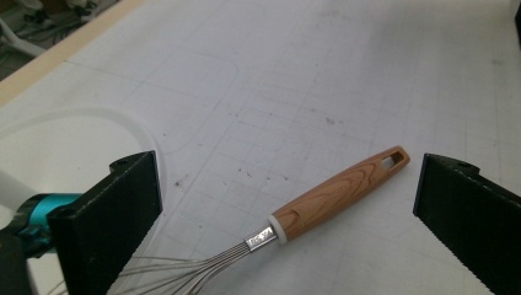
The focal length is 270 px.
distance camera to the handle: 0.188 m
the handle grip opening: 0.023 m
